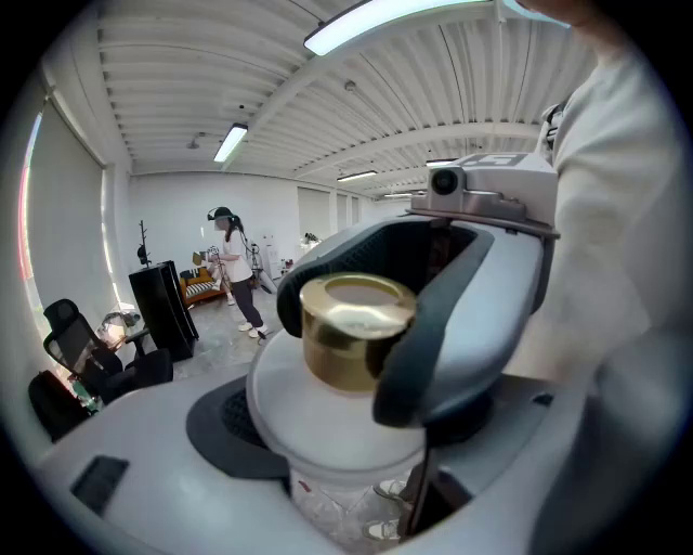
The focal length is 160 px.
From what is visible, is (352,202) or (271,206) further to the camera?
(352,202)

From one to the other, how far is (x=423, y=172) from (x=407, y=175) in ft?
1.711

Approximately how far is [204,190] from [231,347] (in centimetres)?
350.1

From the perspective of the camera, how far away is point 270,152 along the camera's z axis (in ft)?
9.467

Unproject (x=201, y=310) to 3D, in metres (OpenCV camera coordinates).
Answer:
(-2.800, 0.647, 2.506)

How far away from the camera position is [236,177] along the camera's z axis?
127.28 inches

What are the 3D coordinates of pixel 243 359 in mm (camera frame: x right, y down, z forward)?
(-1173, 926, 1544)

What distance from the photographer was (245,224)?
3.727 metres

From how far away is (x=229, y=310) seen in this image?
260.4cm

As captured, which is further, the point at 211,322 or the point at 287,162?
the point at 287,162

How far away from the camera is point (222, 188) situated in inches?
119.91

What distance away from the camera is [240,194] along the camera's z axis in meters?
3.438

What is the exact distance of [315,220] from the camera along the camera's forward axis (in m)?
5.600

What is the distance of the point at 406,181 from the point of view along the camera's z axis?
16.766 ft

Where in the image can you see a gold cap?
[354,330]

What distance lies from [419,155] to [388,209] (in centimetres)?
245.8

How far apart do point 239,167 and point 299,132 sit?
6.373 feet
